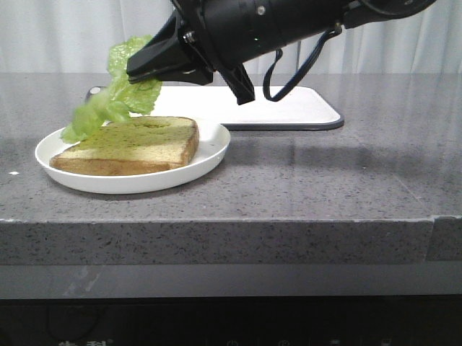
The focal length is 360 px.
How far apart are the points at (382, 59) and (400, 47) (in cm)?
5.1
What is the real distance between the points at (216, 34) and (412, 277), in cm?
26.1
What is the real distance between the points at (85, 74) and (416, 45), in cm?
78.6
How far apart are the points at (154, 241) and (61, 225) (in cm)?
6.7
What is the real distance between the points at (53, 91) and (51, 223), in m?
0.720
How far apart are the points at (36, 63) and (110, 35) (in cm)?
19.0
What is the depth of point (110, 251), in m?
0.268
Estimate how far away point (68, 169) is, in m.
0.305
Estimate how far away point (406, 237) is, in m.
0.264
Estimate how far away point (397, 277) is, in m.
0.305
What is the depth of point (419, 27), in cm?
82.3
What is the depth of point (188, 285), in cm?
30.6
